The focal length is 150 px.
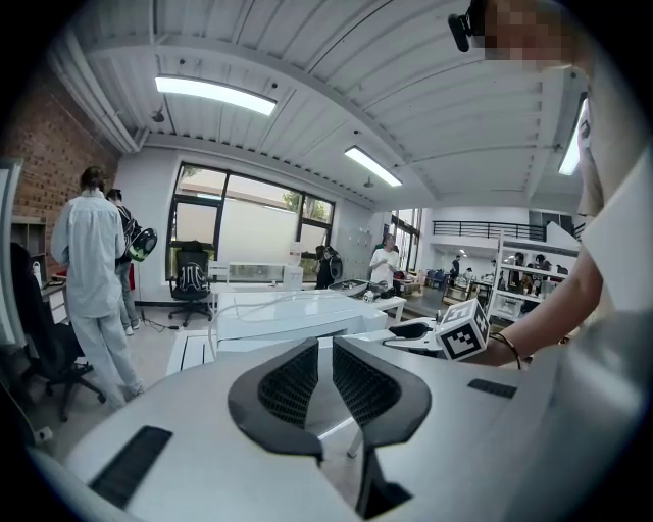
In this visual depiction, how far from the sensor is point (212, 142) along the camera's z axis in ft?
6.198

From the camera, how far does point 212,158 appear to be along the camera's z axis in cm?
206.7

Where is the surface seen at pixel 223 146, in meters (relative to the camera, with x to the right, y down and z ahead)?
(-1.792, -2.051, 2.026)

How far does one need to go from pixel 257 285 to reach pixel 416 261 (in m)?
5.000

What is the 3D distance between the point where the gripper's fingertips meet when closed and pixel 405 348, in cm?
23.6

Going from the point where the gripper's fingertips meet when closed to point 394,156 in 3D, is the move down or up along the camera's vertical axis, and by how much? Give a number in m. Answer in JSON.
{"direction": "up", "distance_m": 1.573}

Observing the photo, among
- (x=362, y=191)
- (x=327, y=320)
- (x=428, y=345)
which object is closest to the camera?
(x=428, y=345)

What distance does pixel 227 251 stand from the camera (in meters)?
2.743

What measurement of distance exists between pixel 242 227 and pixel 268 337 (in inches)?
123.49

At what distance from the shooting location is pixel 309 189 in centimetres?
341.1

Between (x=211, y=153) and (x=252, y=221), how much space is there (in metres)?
1.519

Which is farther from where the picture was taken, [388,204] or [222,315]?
[388,204]

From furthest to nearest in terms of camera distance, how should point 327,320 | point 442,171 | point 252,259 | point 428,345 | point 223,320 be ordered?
1. point 252,259
2. point 442,171
3. point 327,320
4. point 223,320
5. point 428,345

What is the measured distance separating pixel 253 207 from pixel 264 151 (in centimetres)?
113.0

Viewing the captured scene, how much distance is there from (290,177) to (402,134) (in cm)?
230.5

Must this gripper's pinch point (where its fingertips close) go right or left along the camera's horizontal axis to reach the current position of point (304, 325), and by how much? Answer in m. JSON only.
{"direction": "left", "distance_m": 0.058}

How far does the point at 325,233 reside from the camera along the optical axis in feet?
13.459

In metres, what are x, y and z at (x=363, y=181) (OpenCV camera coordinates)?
(0.864, -1.855, 3.242)

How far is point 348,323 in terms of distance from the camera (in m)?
0.406

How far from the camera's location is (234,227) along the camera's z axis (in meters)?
2.756

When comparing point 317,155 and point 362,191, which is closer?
point 317,155

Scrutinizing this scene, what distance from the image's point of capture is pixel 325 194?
3704 millimetres

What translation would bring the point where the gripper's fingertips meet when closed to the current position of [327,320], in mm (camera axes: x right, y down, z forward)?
(-5, 97, 273)

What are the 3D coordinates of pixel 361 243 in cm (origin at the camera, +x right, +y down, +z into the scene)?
(92.6, -50.6, 391.7)

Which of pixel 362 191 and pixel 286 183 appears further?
pixel 362 191

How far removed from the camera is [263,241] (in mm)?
3170

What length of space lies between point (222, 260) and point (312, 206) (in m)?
2.412
